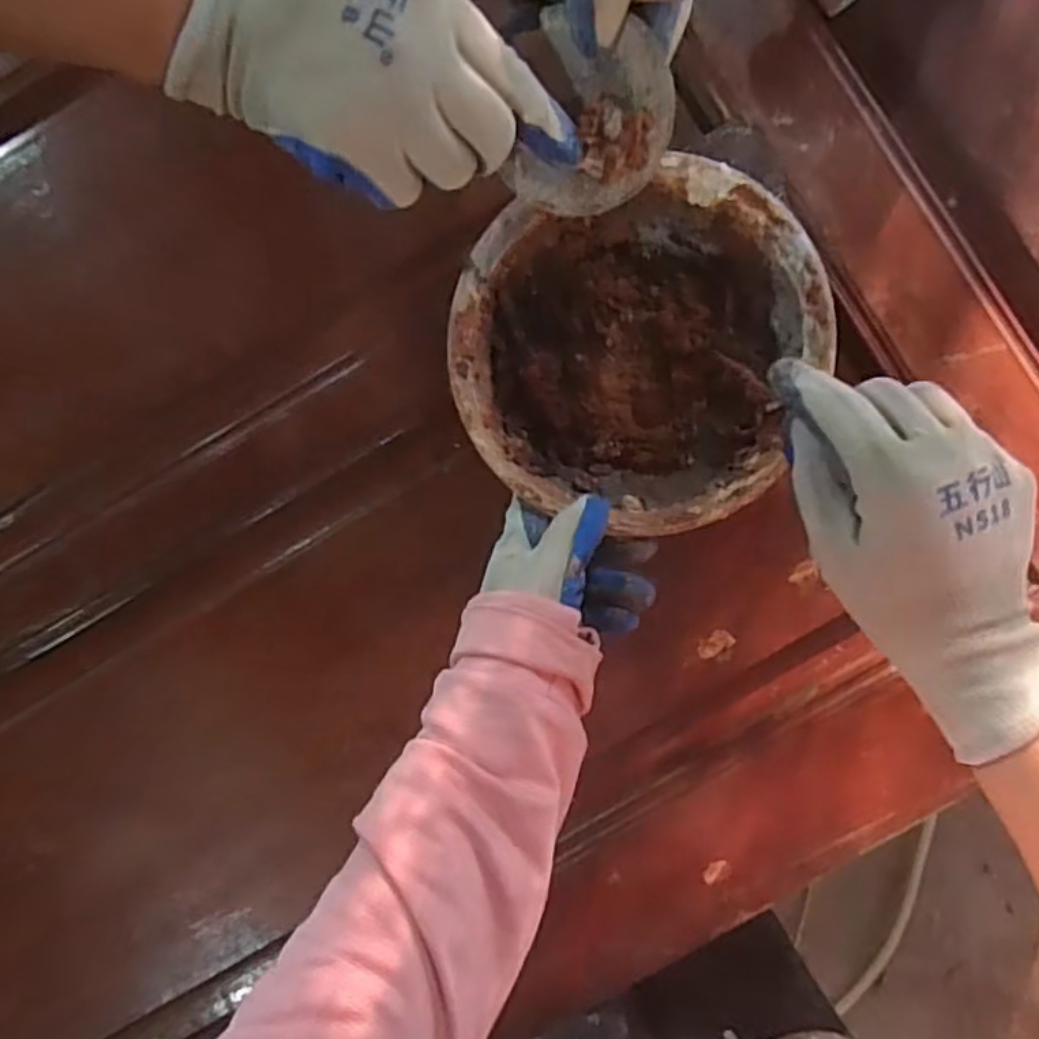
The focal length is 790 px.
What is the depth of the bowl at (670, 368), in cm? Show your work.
Edge pixels: (446, 344), (837, 344)
True size ≈ 23.5 cm
Size in the image = 837 - 446 = 391 px
Distance from the camera = focal length × true size / size in the image = 790 × 23.5 / 391 = 47.5 cm
